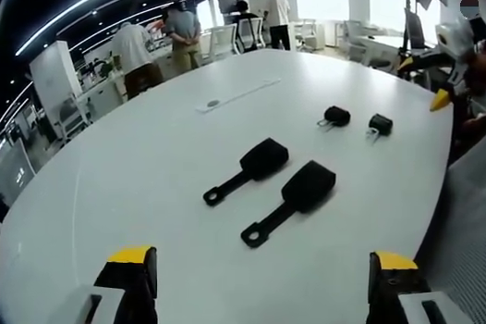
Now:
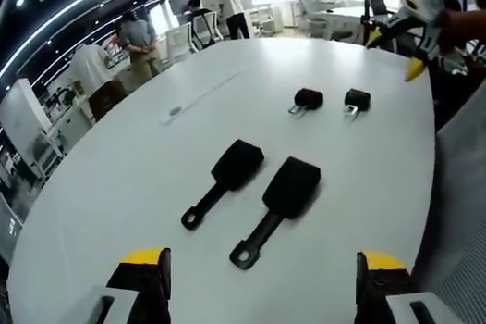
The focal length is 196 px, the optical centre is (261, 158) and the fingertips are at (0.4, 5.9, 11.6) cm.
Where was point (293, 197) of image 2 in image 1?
[308, 195]
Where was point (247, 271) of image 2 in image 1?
[255, 250]
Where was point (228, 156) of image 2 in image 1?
[257, 151]
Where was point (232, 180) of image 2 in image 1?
[257, 171]
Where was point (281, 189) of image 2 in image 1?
[299, 186]
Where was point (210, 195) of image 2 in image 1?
[234, 180]
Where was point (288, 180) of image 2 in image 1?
[306, 180]
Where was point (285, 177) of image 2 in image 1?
[305, 176]
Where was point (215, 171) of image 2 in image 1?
[243, 161]
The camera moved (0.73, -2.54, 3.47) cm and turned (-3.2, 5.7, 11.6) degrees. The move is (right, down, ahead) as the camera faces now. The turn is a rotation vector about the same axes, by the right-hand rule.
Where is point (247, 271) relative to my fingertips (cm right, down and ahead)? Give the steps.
Match in image 1: (255, 250)
Lens distortion: too large to triangulate
Estimated depth ≈ 20.3 cm
Right of the camera ≈ -1.7 cm
Down from the camera ≈ 13.2 cm
Offset = (right, down, depth) − fingertips = (-1.7, 13.2, 20.3) − (0.4, 5.9, 11.6) = (-2.1, 7.3, 8.7) cm
If I closed now, would that point be between the fingertips? no
